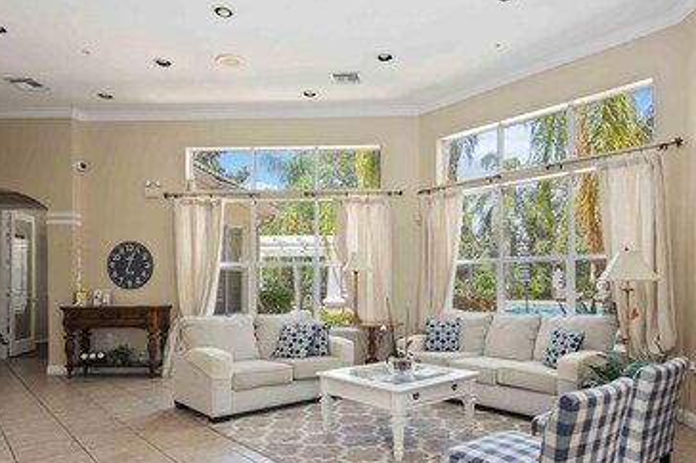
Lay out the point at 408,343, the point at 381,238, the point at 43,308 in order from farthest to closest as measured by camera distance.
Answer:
the point at 43,308
the point at 381,238
the point at 408,343

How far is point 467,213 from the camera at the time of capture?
629 cm

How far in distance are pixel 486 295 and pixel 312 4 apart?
11.6 ft

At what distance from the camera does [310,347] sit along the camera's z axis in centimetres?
517

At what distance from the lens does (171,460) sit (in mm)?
3519

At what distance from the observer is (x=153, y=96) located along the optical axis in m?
6.74

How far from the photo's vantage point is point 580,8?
438 centimetres

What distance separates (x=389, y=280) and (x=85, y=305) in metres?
3.74

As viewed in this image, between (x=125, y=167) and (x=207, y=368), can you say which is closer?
(x=207, y=368)

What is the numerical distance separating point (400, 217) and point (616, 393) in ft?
15.6

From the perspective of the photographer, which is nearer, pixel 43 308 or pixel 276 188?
pixel 276 188

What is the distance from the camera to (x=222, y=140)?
712cm

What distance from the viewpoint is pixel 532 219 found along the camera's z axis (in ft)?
18.2

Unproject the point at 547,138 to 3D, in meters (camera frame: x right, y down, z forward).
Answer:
(2.14, -0.96, 5.48)

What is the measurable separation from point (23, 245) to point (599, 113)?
870 cm

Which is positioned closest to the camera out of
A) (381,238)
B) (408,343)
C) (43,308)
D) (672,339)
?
(672,339)

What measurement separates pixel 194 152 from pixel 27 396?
3481 mm

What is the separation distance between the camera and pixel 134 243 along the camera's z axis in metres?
7.08

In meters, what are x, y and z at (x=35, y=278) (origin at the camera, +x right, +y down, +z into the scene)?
(-5.15, 0.83, 9.13)

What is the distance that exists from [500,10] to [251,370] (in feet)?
12.3

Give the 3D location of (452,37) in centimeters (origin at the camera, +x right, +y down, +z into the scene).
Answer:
(99, -178, 496)

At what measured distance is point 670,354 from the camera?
4128 millimetres
